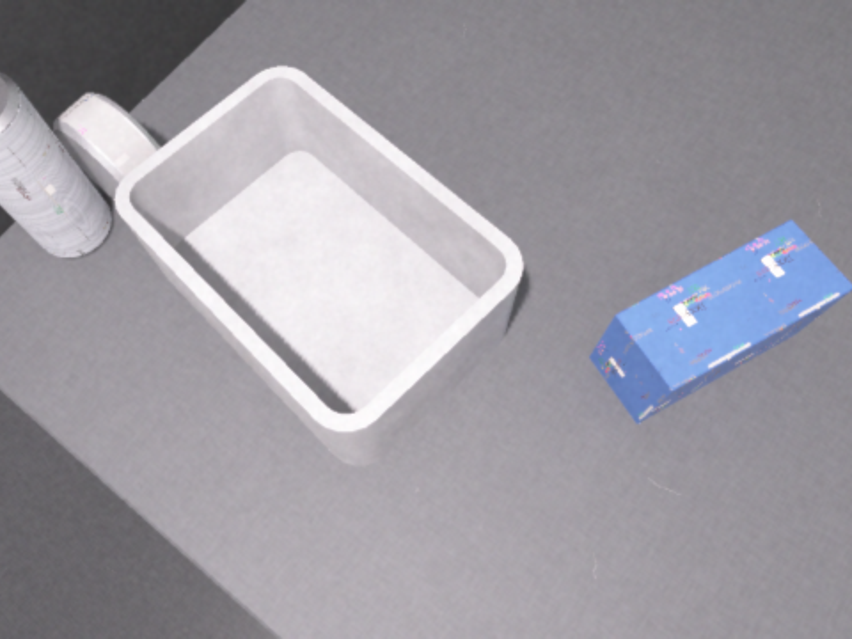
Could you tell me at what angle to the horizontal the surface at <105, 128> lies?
16°.
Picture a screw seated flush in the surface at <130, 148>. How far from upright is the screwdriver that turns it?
41°.
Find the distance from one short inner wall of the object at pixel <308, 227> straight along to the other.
19.5 centimeters.
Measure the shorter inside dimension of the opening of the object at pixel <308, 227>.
12.5 centimeters.
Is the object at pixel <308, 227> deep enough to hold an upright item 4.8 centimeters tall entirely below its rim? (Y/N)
Y.
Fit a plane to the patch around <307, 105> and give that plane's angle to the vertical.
1°.
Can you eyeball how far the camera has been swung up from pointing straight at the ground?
23°.
